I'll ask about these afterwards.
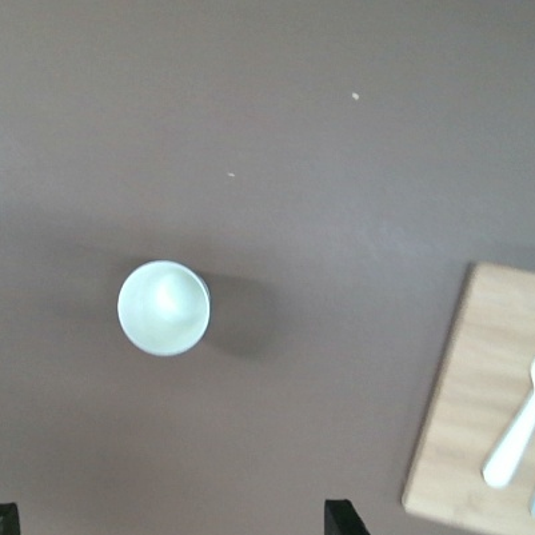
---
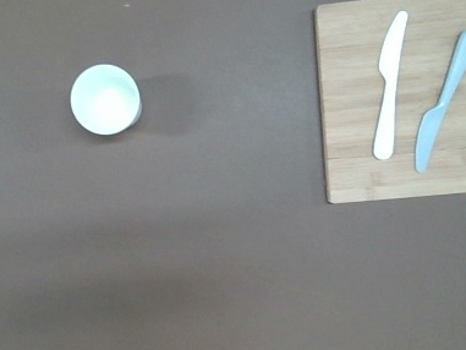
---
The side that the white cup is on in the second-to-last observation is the left.
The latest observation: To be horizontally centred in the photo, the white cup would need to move right.
